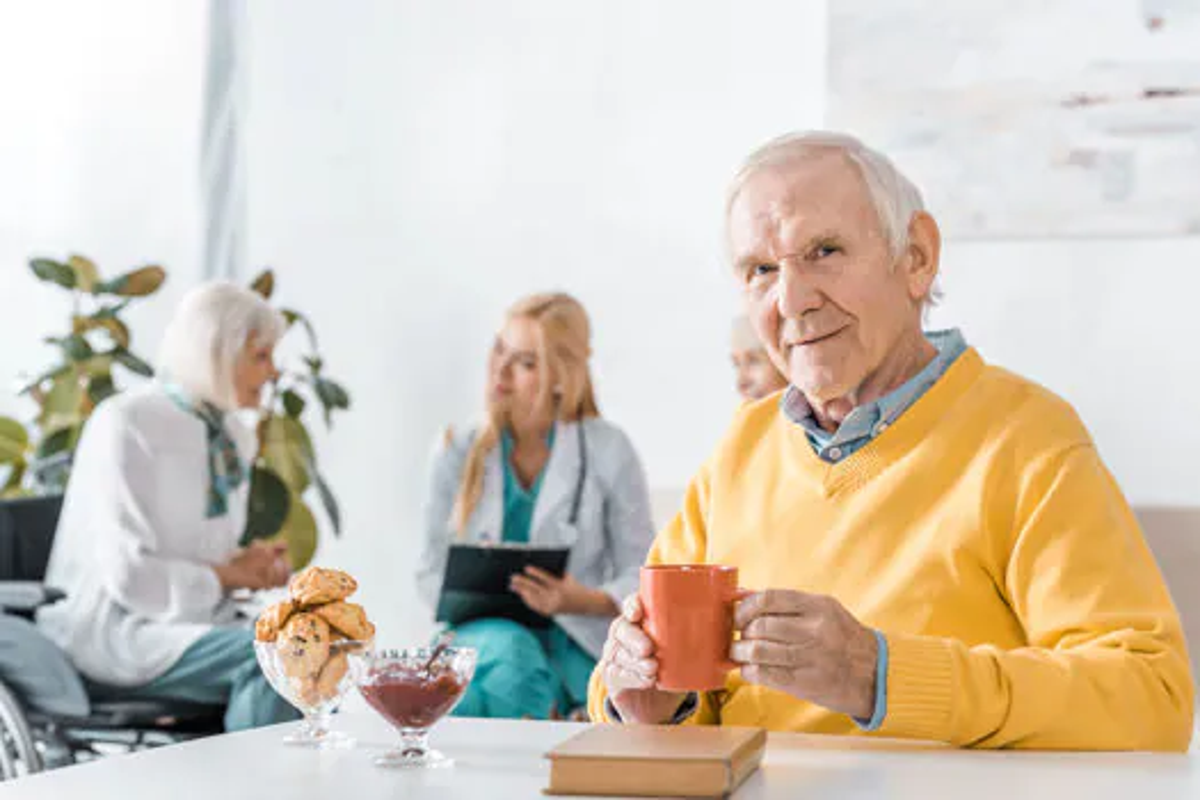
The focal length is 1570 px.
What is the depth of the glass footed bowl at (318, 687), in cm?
137.1
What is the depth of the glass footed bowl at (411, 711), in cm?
129.4
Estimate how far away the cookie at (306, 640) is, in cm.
136.7
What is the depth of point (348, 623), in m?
1.379
